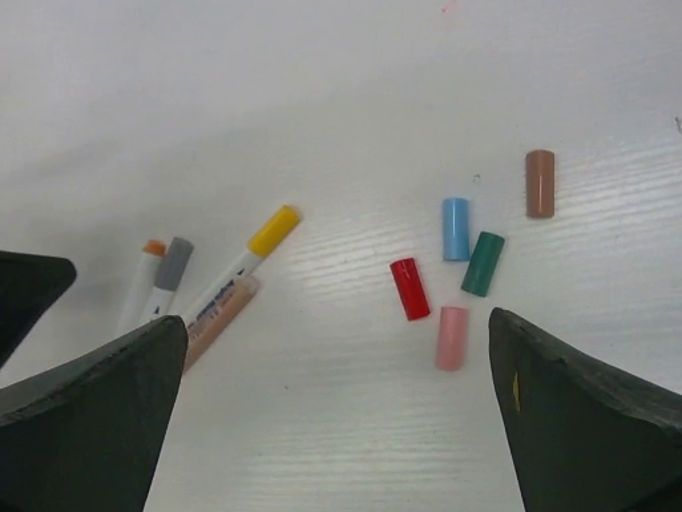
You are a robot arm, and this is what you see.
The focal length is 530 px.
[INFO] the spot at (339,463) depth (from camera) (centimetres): 27.5
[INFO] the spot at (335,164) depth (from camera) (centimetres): 28.4
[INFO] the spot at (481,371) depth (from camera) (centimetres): 25.3
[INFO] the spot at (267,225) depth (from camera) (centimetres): 28.7
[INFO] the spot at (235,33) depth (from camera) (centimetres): 30.8
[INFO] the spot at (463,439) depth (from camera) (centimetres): 25.5
